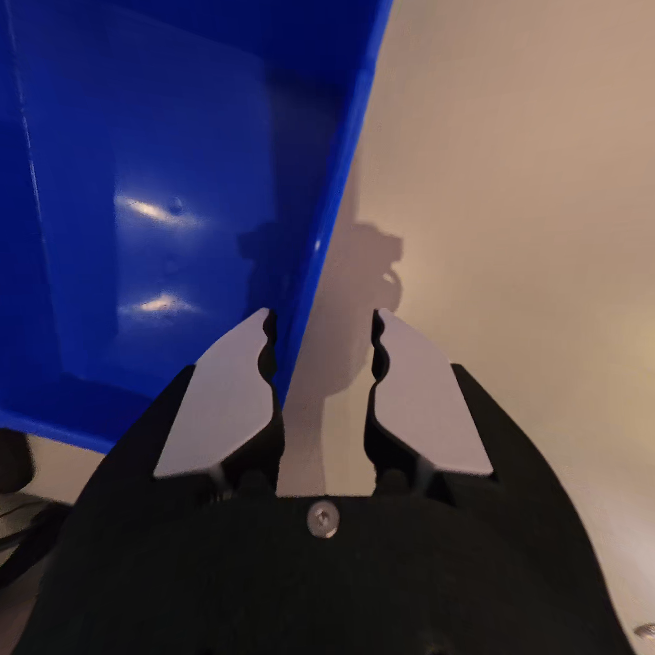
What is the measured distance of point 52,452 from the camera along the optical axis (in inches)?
11.83

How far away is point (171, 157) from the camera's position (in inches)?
6.72

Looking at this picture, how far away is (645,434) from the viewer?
226mm

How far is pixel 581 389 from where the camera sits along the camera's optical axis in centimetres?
21.5

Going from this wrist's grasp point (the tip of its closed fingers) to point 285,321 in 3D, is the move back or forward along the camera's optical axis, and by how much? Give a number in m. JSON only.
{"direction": "forward", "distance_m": 0.057}

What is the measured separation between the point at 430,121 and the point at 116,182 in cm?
19.9

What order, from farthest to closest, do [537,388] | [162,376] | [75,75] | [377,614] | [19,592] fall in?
[19,592] → [162,376] → [537,388] → [75,75] → [377,614]

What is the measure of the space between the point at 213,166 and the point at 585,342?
0.282 meters

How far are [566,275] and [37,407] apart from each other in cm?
40.1

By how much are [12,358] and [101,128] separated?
178 mm

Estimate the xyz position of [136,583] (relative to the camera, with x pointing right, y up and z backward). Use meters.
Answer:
(-0.030, -0.040, -0.043)

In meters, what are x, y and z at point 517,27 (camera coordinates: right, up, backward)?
(0.094, 0.148, -0.136)

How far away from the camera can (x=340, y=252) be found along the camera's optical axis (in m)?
0.188

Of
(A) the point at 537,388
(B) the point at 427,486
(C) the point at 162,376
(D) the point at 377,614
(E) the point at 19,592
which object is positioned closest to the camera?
(D) the point at 377,614

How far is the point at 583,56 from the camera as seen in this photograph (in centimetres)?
13.8

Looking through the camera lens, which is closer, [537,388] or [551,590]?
[551,590]

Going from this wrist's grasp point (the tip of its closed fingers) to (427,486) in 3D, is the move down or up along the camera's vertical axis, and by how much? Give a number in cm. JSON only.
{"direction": "down", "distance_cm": 4.4}

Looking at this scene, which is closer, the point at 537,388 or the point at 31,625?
the point at 31,625

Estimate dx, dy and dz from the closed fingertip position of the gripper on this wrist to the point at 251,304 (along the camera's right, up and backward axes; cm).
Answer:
(-5.6, 1.1, -6.2)

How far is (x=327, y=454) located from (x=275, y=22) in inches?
11.68

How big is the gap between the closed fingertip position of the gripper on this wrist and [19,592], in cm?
61.6

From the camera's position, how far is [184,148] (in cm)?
16.8

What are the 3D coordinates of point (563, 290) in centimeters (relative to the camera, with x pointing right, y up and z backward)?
(15.9, 2.5, -18.6)

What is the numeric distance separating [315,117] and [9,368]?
278mm

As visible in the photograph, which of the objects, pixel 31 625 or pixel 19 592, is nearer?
pixel 31 625

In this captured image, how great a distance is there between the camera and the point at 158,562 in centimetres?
4.5

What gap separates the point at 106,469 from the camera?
0.204 feet
